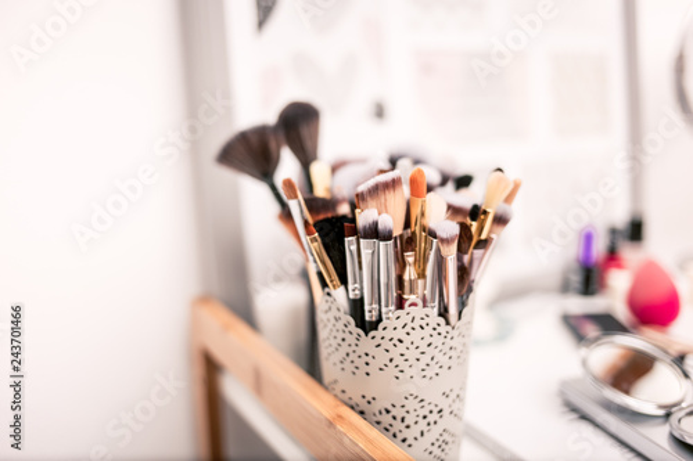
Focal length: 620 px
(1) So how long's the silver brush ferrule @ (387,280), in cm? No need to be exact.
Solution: About 4 cm.
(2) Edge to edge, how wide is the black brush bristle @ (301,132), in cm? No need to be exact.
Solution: About 2 cm.
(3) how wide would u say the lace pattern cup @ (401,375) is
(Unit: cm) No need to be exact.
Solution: About 8 cm.
